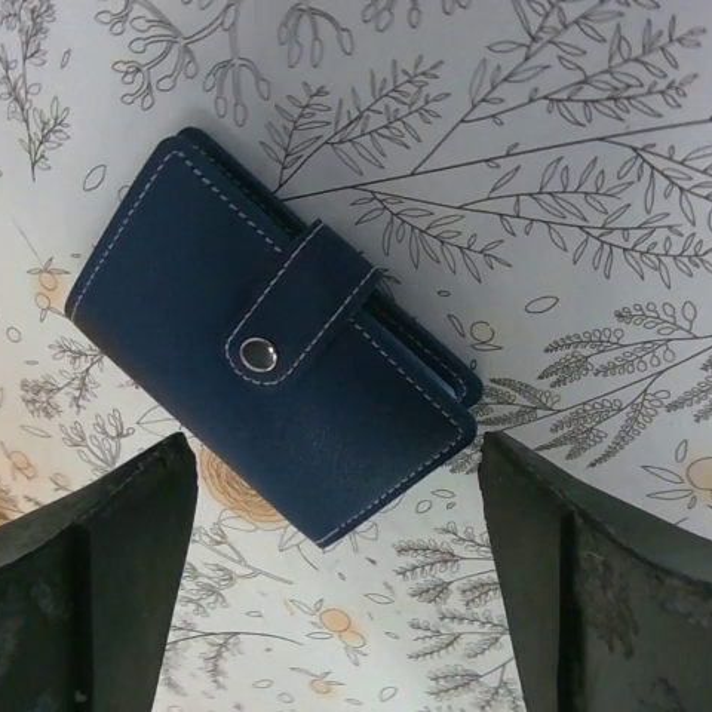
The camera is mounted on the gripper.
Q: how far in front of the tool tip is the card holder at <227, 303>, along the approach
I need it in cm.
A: Close to 3.5 cm.
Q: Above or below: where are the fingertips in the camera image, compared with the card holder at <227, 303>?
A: The fingertips appear below the card holder at <227, 303> in the camera image.
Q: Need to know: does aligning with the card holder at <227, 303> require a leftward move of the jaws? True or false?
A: True
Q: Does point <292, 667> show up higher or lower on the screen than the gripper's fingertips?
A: Point <292, 667> is lower in the photo.
